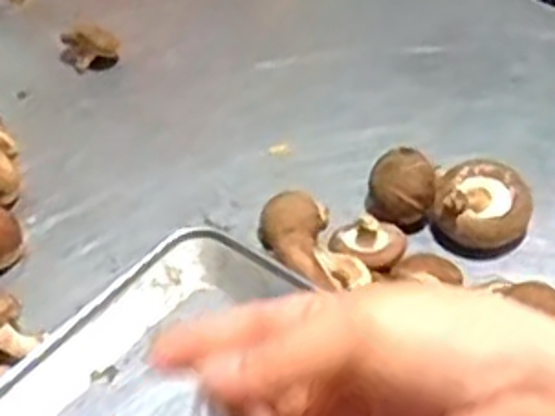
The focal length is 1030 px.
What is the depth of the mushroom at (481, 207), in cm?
72.5
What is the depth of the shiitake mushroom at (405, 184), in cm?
72.3
